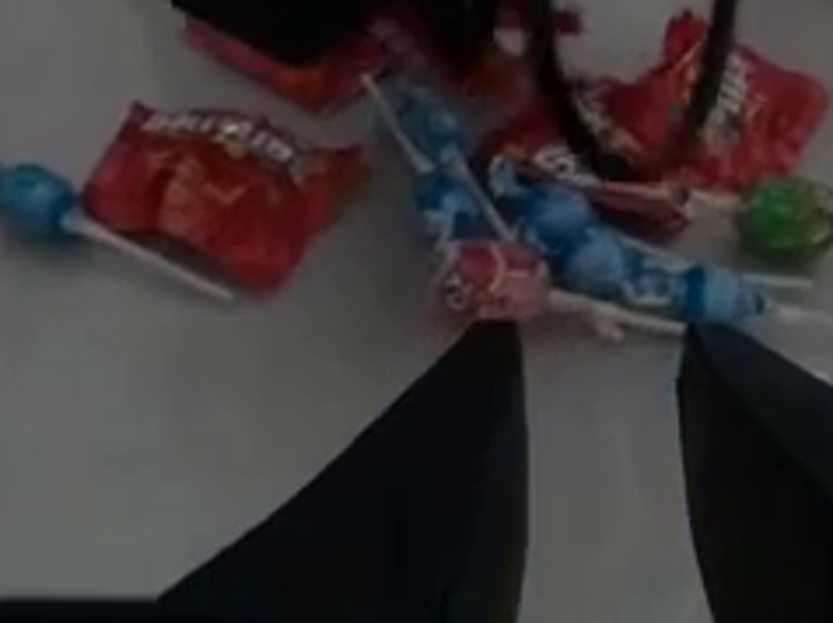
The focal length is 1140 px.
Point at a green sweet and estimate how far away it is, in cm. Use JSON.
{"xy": [782, 215], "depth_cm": 35.4}
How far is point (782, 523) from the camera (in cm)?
7.8
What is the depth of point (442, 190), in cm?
34.5
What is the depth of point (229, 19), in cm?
30.3
